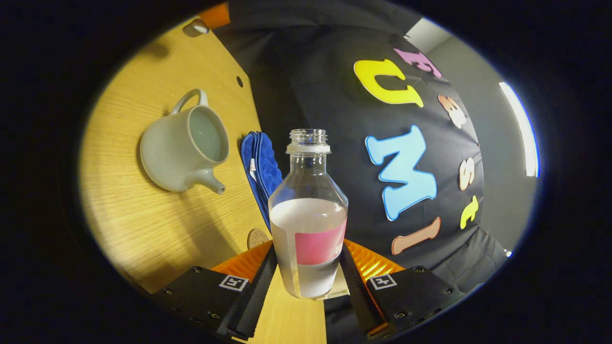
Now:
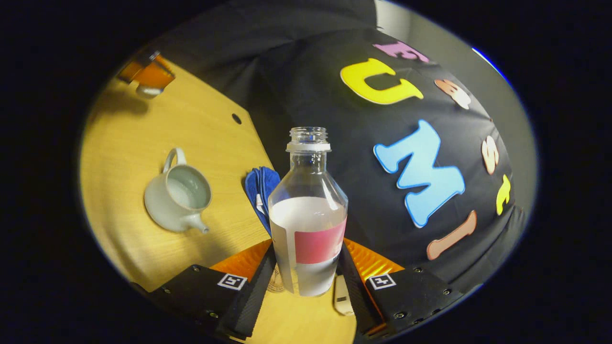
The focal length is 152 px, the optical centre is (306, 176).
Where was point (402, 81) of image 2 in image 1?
[409, 87]
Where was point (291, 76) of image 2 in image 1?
[303, 52]
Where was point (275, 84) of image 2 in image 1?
[284, 56]
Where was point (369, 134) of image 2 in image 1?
[365, 125]
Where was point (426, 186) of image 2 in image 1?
[403, 184]
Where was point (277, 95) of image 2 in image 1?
[284, 68]
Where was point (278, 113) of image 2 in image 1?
[281, 87]
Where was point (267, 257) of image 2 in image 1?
on the gripper
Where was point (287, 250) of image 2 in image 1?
on the gripper
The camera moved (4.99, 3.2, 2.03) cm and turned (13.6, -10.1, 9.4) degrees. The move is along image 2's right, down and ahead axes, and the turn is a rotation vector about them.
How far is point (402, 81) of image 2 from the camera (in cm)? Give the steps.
Match in image 1: (409, 87)
Lens distortion: too large to triangulate
Depth by eye ~ 37.2 cm
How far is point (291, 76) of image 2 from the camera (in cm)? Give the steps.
Match in image 1: (303, 52)
Lens distortion: too large to triangulate
Depth by eye ~ 47.9 cm
